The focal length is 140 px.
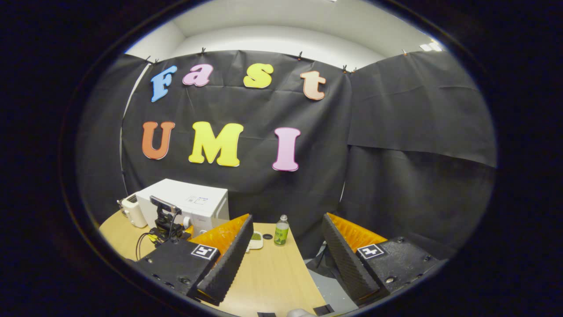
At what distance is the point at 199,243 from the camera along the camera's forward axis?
75mm

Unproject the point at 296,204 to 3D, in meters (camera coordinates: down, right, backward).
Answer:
(0.329, 0.091, -0.915)

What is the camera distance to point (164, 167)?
0.69 metres

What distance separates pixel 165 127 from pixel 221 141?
1.466 ft

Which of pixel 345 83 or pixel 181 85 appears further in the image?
pixel 345 83

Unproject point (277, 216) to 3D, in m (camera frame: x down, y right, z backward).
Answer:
(0.416, -0.041, -0.891)

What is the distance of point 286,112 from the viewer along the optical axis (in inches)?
34.84

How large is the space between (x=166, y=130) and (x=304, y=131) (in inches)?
37.09

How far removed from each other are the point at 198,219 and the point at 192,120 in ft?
2.31

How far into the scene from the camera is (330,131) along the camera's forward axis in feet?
3.11

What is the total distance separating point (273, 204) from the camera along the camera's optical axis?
2.896ft

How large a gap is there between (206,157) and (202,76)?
672 mm

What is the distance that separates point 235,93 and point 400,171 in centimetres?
111.3

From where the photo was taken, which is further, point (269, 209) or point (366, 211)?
point (269, 209)

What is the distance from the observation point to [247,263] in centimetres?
42.0

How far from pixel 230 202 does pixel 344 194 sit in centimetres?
79.2

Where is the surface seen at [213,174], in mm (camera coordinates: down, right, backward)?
(86, -440, -817)

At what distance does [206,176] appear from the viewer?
805 millimetres

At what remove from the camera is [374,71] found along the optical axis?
0.68 m

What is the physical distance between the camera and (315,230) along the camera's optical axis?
97.0cm
